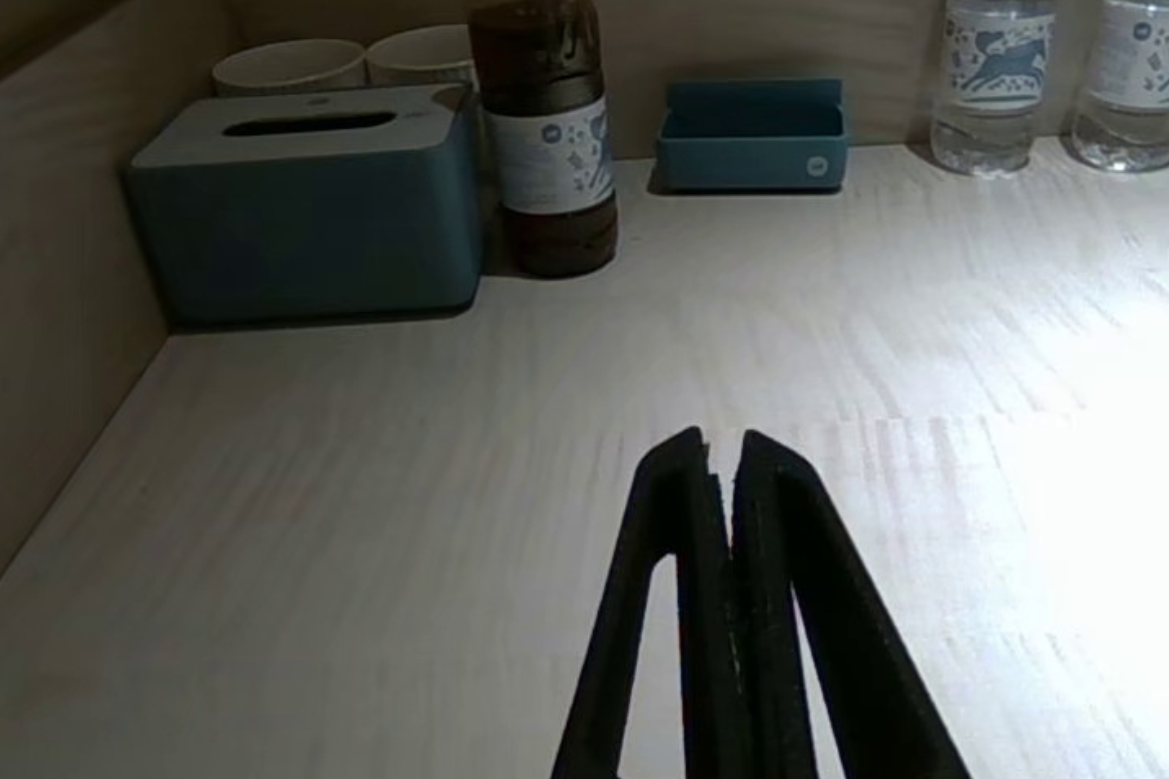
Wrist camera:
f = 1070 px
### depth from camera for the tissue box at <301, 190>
About 0.510m from the camera.

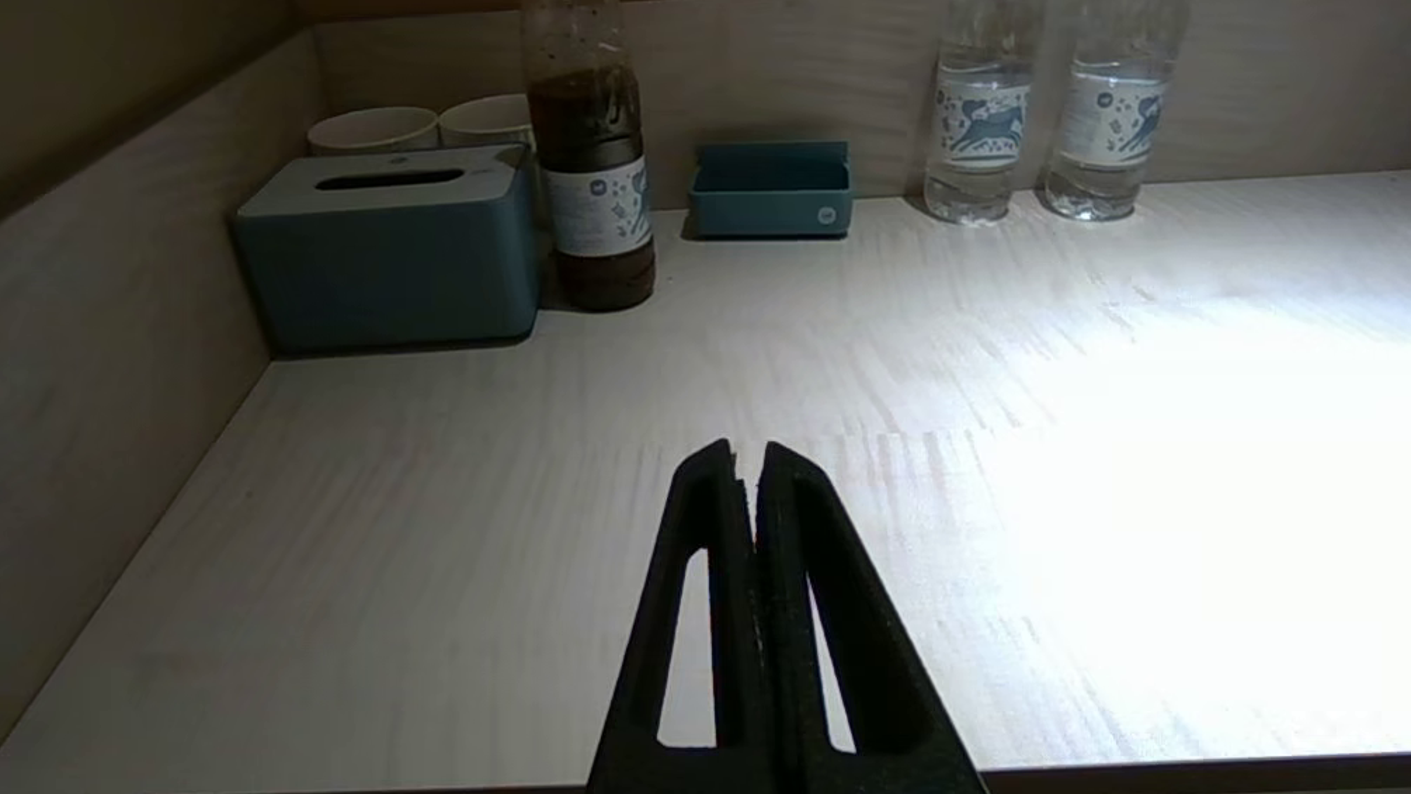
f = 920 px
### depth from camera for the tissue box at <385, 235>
About 0.511m from the camera.

